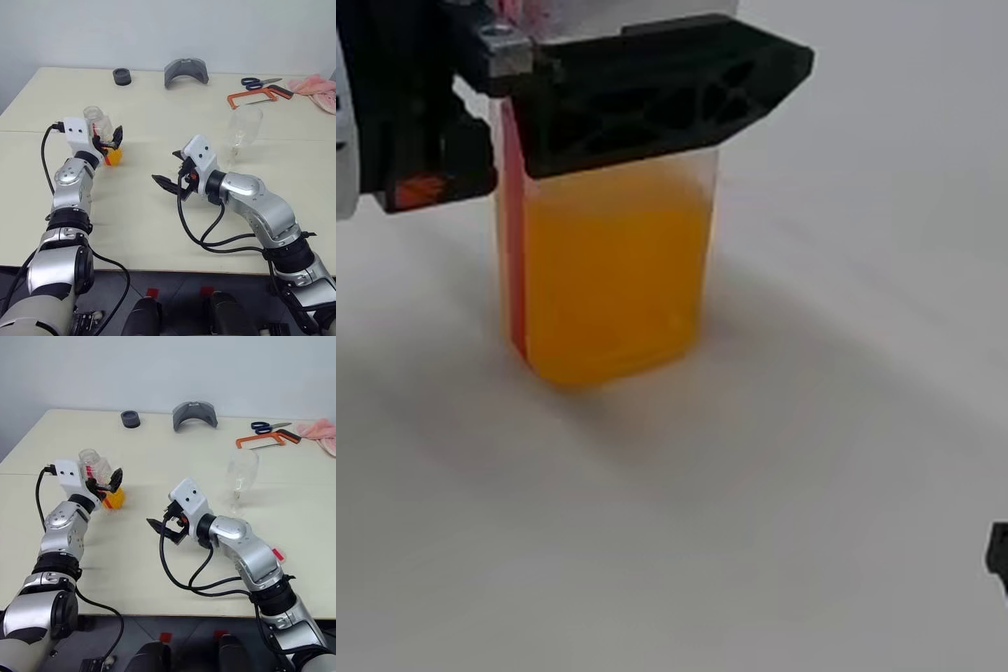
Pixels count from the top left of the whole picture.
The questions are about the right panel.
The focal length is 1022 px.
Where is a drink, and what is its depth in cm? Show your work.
Position in the image: (608, 280)
Edge pixels: (500, 270), (704, 270)
Size in pixels = 704 - 500 = 204 px
Actual size ≈ 5.9 cm
Distance from the camera = focal length × actual size / size in pixels = 1022 × 5.9 / 204 = 29.6 cm
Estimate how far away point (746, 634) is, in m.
0.234
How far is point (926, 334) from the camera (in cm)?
32.0
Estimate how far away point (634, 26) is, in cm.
22.9
